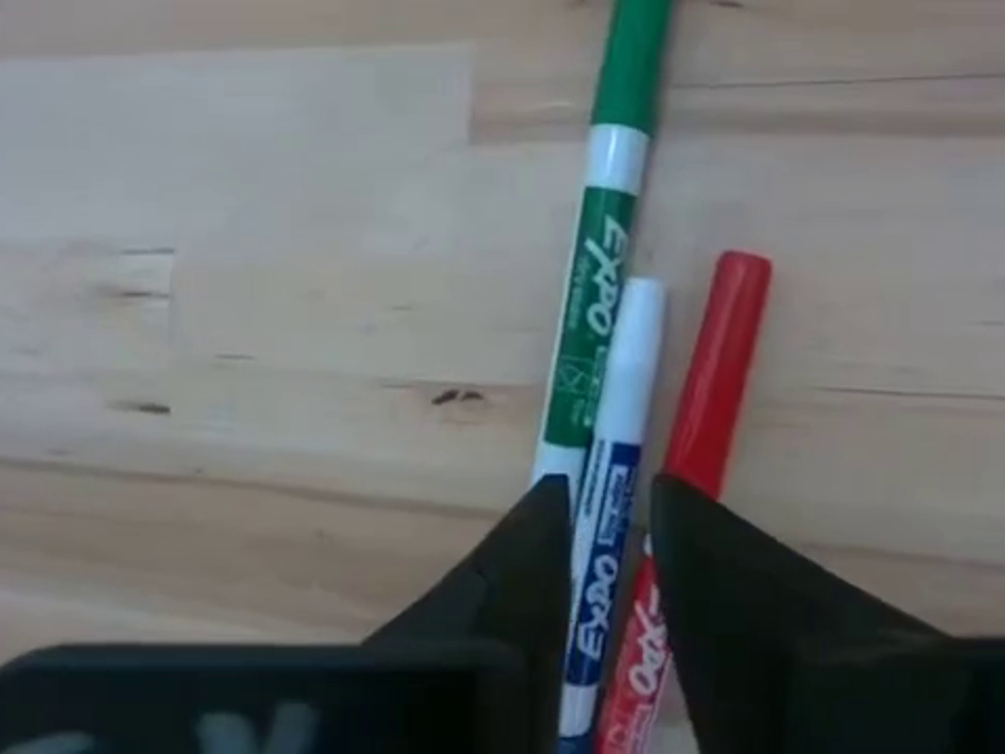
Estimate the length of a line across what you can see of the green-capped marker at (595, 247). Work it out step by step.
Physical size ≈ 1.0 cm
Edges: (574, 243), (628, 253)
Size in pixels = sqrt((628 - 574)^2 + (253 - 243)^2) = 55 px
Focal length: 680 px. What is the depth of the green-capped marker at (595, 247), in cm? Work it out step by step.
Distance from the camera = focal length * physical size / size in pixels = 680 * 1.0 / 55 = 12.4 cm
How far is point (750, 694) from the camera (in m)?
0.067
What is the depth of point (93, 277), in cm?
16.2
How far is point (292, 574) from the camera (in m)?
0.156
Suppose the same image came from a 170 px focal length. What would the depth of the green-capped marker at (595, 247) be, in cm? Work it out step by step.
Distance from the camera = focal length * physical size / size in pixels = 170 * 1.0 / 55 = 3.1 cm
